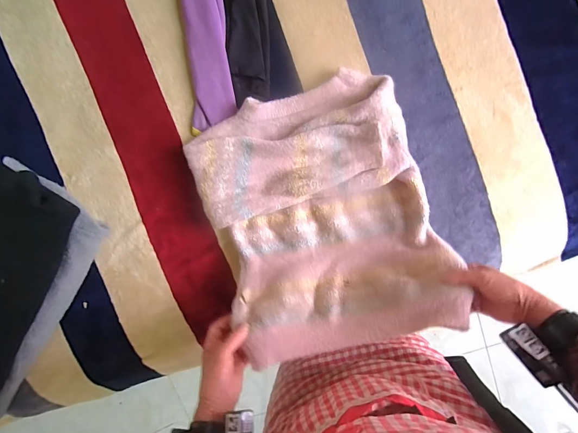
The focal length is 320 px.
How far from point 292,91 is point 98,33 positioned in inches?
13.41

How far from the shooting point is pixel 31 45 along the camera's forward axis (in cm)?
54.8

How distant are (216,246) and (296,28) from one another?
1.341 feet

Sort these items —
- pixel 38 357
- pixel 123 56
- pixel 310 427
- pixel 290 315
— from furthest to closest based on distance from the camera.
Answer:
pixel 38 357, pixel 123 56, pixel 290 315, pixel 310 427

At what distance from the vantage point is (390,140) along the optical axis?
529 mm

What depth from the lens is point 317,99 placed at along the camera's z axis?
536 mm

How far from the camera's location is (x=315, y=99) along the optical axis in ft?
1.759

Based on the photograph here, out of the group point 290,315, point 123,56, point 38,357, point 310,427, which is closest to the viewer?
point 310,427

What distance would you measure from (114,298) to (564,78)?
2.923 ft

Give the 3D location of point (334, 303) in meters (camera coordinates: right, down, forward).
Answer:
(0.074, 0.140, 0.513)

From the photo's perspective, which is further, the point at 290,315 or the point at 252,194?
the point at 252,194

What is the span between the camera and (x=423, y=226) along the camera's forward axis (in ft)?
1.746

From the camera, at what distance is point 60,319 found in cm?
60.5

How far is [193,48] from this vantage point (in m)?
0.527

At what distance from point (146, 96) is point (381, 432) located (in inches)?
22.94

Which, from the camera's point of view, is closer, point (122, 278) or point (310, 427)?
point (310, 427)

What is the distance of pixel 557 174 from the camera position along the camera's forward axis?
0.550 meters

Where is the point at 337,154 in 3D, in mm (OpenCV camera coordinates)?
(81, -104, 534)

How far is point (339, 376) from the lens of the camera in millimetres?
520

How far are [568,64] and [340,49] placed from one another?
371mm

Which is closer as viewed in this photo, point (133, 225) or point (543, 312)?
point (543, 312)

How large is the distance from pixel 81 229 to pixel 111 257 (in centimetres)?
7.3

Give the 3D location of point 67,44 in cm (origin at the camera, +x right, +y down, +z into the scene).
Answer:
(-37.9, -29.4, 54.5)
